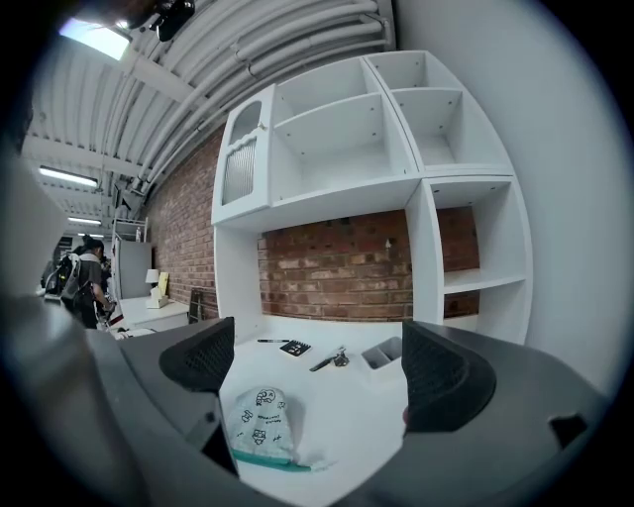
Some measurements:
Question: Which one is more in the foreground, the spot at (x=393, y=341) or the spot at (x=204, y=311)?
Answer: The spot at (x=393, y=341)

Question: camera to the spot at (x=213, y=152) distance pls
Answer: About 43.4 in

Question: Distance of the spot at (x=438, y=285) from the lens?
Answer: About 10.4 in

Question: Work out how far the spot at (x=274, y=346) is from the camera's viewpoint.
Answer: About 21.1 in

Question: Estimate depth: the spot at (x=255, y=348).
Answer: About 20.5 in

Question: i need the depth for the spot at (x=321, y=259)
Answer: About 27.2 in

Question: Now find how far the spot at (x=274, y=346) is from the spot at (x=393, y=341).
Answer: About 17.5 in

